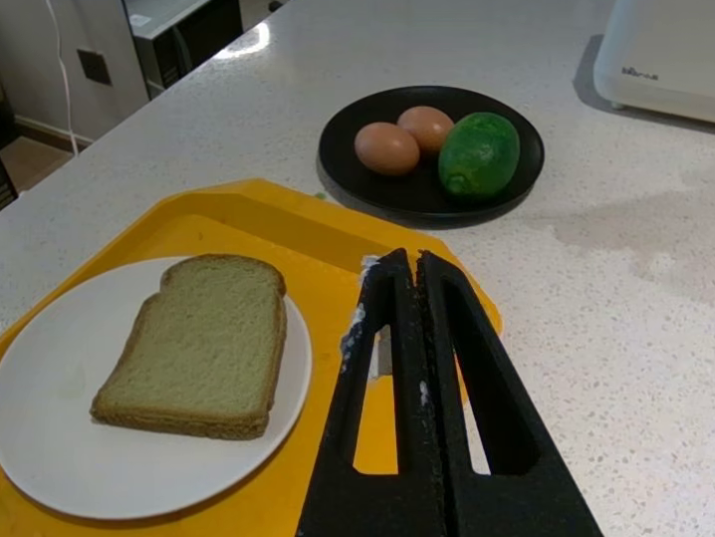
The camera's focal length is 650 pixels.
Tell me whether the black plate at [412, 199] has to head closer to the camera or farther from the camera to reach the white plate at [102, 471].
closer
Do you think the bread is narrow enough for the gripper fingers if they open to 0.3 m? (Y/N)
Y
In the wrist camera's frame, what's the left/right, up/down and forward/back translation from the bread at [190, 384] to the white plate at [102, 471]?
left: 0.046 m, down: 0.049 m and back: 0.028 m
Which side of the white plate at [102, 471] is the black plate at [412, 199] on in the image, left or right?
right
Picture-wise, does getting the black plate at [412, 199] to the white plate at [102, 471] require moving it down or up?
down
